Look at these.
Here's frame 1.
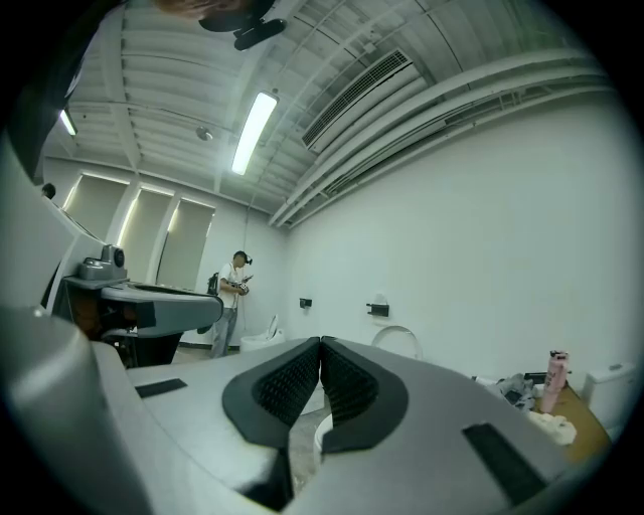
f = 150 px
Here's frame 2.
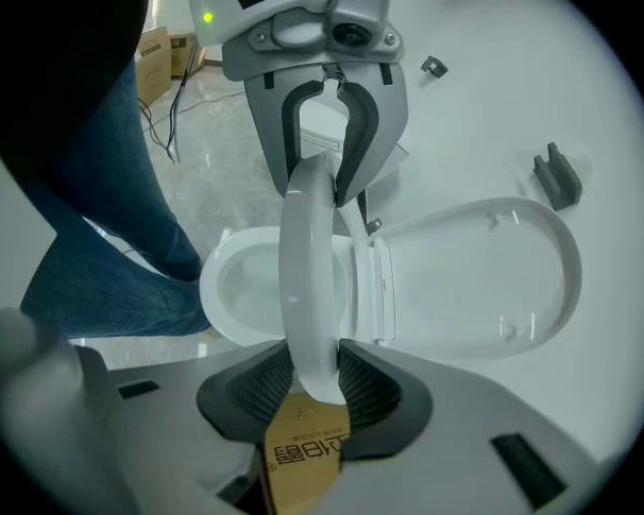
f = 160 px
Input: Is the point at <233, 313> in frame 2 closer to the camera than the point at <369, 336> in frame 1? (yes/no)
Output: yes
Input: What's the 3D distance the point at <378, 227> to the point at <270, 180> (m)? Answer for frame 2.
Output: 0.72 metres
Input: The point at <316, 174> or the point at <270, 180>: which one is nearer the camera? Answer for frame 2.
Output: the point at <316, 174>
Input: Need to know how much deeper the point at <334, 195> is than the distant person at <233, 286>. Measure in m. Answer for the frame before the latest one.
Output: 0.31 metres
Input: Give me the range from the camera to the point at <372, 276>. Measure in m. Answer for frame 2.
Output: 0.50 metres
